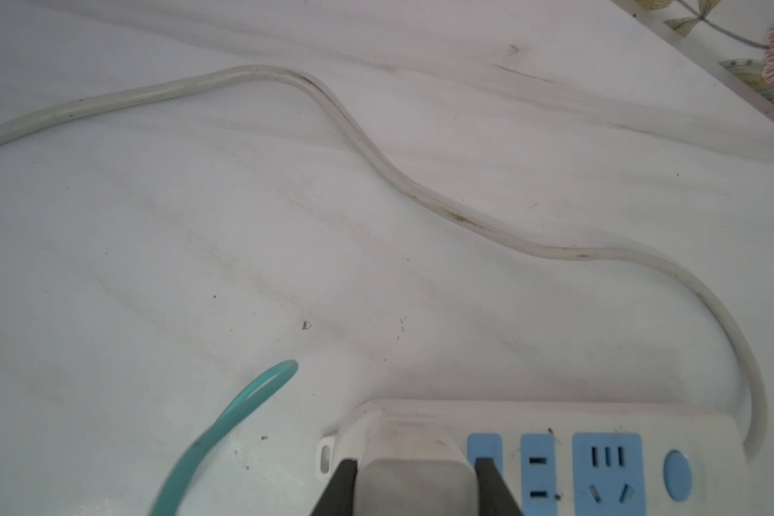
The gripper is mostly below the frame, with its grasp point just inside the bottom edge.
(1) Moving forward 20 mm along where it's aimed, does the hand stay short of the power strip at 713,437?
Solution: Yep.
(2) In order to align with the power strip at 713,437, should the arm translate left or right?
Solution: right
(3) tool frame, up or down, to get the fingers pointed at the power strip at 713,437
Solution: Down.
